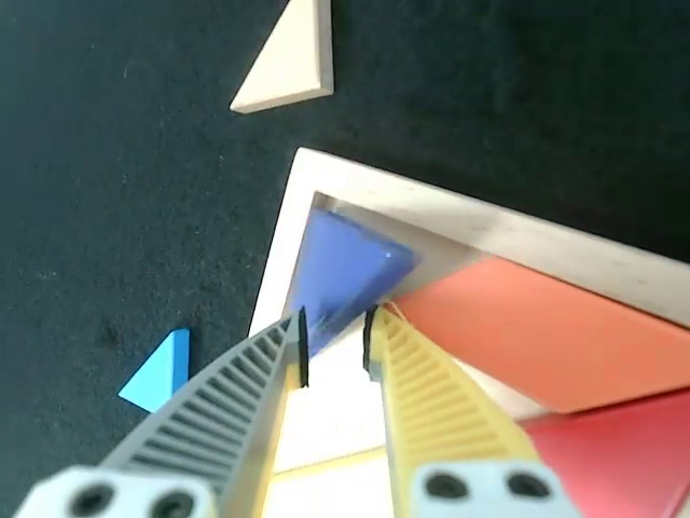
The point at <587, 166> is at a depth of 10.8cm.
Comparing the point at <242, 378> with the point at <355, 471>, the nearer to the camera is the point at <242, 378>.
Of the point at <471, 24> and the point at <327, 60>, the one with the larger depth is the point at <327, 60>.
distance from the point at <253, 98> to the point at <587, 166> is roughly 9.5cm
